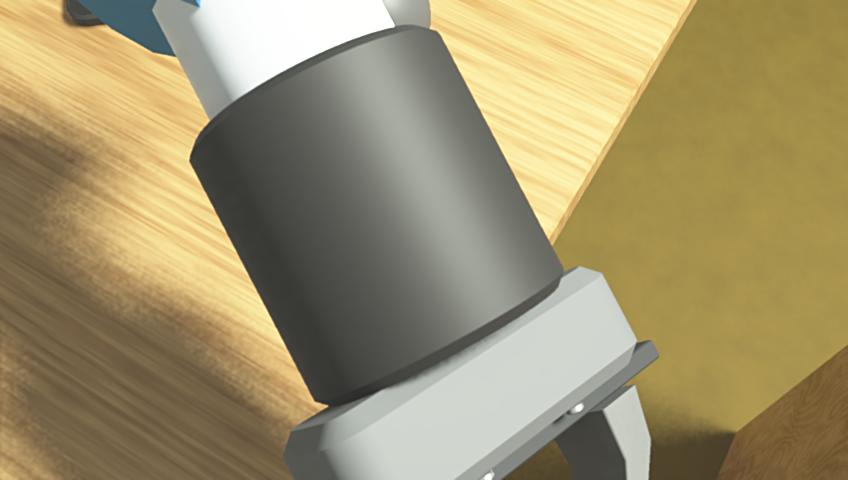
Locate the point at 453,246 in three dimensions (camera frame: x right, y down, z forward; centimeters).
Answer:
(0.7, 0.1, 19.6)

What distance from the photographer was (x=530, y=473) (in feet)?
3.449

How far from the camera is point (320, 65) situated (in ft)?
0.638

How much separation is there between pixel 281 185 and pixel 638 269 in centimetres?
103.1

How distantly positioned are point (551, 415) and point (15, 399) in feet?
0.772

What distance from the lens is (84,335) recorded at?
362 millimetres

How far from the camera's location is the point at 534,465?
105.6 centimetres

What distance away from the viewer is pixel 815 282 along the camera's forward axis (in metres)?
1.168

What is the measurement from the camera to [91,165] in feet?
1.309

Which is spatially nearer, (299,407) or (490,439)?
(490,439)

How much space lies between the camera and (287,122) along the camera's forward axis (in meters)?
0.195

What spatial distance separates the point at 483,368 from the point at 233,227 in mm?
70

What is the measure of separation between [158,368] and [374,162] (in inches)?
7.90

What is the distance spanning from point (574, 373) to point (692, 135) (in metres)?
1.123

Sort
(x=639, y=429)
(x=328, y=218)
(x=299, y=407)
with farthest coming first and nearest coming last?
(x=299, y=407) > (x=639, y=429) > (x=328, y=218)

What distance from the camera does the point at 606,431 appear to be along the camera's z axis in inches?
9.26

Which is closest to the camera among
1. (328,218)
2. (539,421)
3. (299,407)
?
(328,218)

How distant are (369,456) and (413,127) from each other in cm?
7.4

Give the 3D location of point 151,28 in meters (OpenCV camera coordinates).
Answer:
(-0.073, -0.057, 0.233)

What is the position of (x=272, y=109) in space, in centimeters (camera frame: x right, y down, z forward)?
(-3.4, -2.9, 19.5)

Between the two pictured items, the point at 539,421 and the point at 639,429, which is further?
the point at 639,429

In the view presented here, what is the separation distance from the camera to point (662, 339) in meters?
1.130
